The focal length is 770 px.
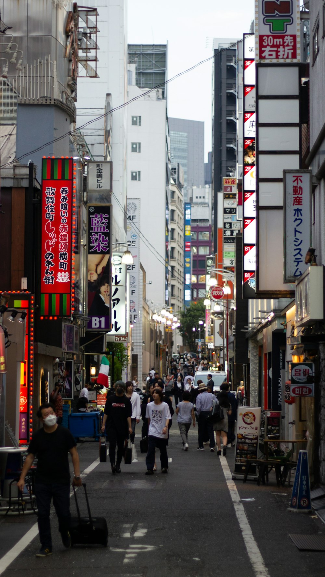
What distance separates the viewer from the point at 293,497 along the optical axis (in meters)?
11.5

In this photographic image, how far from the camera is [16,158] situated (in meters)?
25.7

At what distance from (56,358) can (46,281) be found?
21.5 ft

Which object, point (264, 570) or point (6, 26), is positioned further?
point (6, 26)

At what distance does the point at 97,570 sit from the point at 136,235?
54091mm

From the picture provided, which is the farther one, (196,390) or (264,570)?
(196,390)

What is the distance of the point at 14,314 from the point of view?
52.3 feet

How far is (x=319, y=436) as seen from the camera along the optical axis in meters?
13.9

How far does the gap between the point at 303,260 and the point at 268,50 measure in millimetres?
5725

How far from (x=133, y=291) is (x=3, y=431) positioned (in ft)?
127

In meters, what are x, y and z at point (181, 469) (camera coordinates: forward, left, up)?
(16.33, -0.40, -3.87)

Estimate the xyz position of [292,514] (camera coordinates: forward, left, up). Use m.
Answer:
(11.16, -1.89, -3.30)

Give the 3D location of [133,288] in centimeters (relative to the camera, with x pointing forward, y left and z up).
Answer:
(5219, 196, -1)

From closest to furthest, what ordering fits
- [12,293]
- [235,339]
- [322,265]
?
[322,265] → [12,293] → [235,339]

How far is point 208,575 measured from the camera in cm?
748

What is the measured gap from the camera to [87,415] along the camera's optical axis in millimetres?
22609

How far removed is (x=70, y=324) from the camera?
1041 inches

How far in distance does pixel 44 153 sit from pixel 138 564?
772 inches

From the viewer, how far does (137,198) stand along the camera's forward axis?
63.7m

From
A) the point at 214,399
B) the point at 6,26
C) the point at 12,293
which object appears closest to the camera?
the point at 12,293

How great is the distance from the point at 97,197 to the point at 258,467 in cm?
1805

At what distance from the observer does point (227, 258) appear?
50719mm

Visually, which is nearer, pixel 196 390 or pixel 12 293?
pixel 12 293
